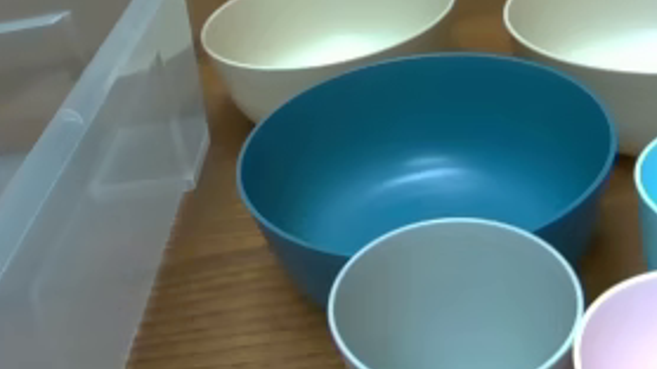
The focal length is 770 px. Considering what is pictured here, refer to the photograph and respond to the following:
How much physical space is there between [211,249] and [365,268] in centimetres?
17.6

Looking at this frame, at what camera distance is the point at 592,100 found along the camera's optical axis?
0.357 m

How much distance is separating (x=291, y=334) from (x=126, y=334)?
0.077m

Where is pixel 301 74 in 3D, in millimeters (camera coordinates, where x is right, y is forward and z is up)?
(-16, 440, 63)

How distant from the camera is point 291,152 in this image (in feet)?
1.338

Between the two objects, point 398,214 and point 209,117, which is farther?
point 209,117

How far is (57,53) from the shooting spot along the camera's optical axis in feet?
1.666

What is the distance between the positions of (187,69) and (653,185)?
0.262 metres

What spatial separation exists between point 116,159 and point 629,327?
8.57 inches

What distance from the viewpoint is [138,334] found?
1.211 ft

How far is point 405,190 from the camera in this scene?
16.89 inches

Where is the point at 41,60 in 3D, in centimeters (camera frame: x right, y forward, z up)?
(-19.8, 50.9, 8.5)

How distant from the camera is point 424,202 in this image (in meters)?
0.421

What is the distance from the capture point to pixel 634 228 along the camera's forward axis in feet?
1.236

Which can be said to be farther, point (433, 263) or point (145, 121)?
point (145, 121)

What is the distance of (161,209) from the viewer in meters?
0.410

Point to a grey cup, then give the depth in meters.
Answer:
[457, 365], 0.290 meters

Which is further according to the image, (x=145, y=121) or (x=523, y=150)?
(x=523, y=150)
